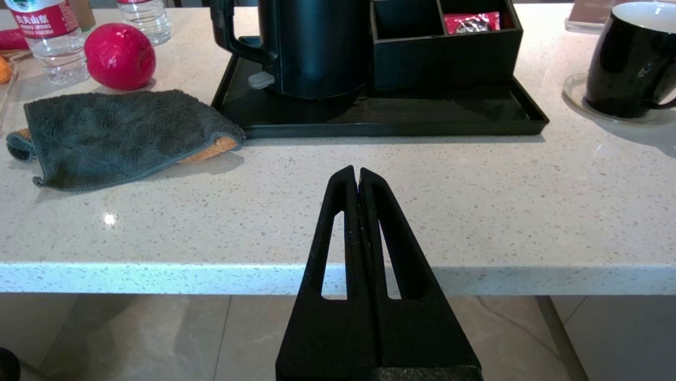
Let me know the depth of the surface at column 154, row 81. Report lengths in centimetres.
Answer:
51.2
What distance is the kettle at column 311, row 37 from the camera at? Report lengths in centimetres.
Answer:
41.8
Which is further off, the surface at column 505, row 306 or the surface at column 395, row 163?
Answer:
surface at column 505, row 306
